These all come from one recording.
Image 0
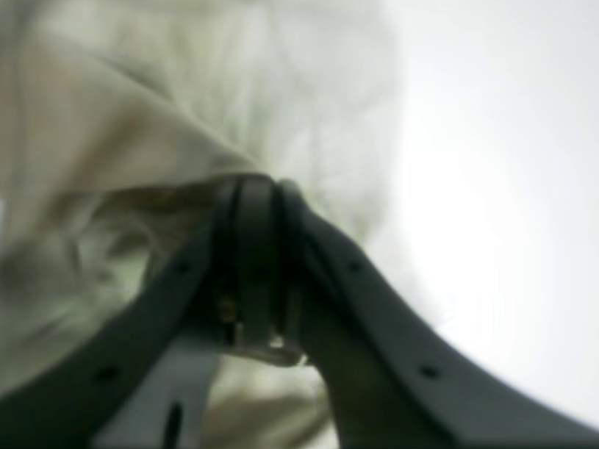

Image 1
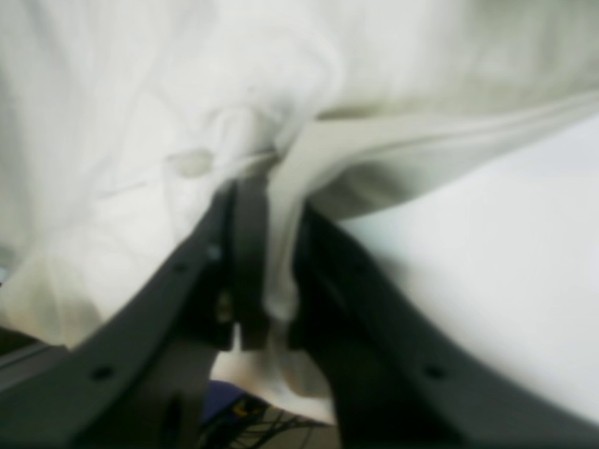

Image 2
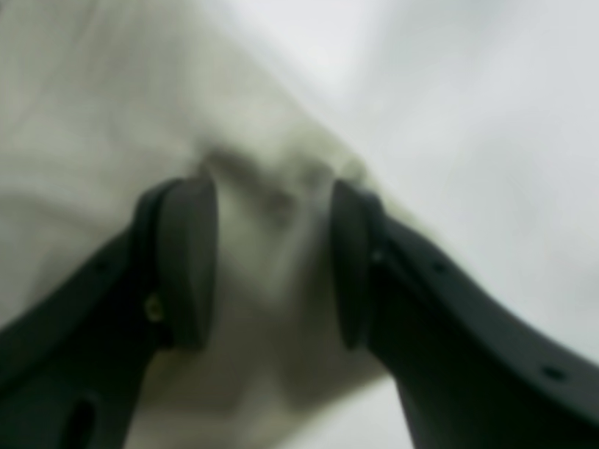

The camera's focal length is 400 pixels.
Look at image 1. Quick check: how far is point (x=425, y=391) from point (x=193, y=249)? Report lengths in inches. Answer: 2.2 in
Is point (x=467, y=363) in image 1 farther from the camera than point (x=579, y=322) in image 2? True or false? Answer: false
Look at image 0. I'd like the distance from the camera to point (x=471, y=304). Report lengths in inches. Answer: 11.3 in
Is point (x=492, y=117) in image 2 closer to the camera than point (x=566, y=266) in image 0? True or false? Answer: true
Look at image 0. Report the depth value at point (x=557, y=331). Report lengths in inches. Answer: 13.0 in
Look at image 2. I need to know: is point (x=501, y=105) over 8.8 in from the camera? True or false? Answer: false
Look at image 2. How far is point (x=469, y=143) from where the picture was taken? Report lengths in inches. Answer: 6.3 in
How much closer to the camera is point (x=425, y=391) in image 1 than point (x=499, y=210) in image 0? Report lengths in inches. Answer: 10.1 in
